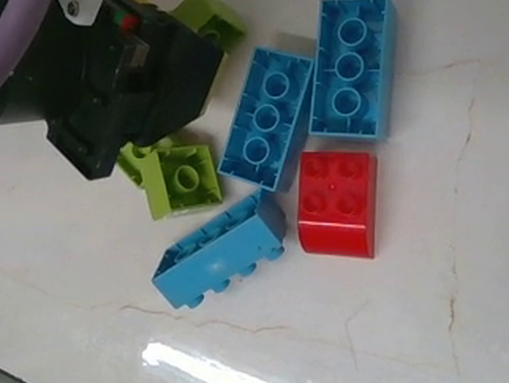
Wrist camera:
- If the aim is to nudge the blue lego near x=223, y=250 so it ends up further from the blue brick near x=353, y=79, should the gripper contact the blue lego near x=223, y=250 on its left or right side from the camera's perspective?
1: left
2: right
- 2: right
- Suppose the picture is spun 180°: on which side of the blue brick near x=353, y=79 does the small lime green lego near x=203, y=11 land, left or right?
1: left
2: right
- 2: right
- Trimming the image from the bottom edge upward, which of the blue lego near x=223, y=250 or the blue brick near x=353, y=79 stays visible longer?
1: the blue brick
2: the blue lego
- 1: the blue brick
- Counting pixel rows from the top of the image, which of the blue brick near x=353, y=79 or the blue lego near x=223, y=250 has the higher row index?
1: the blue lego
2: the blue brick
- 1: the blue lego
